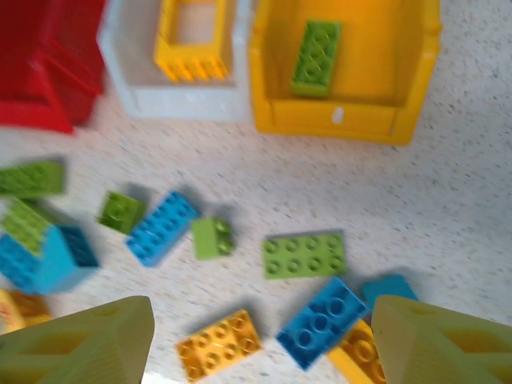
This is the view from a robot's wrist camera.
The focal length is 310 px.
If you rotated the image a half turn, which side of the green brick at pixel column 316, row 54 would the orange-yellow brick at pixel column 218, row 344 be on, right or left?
Right

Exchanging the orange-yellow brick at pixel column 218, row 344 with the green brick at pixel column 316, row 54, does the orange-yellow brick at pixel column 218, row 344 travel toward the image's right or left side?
Right

